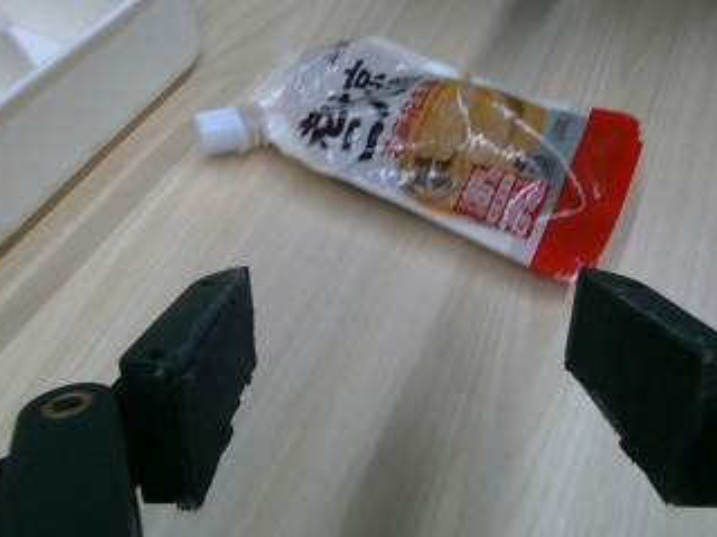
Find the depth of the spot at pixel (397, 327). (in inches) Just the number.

6.8

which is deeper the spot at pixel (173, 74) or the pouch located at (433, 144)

spot at pixel (173, 74)

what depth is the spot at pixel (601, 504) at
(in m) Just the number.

0.142

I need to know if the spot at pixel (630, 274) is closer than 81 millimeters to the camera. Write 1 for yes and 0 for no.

0

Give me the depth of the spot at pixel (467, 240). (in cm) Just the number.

18.9

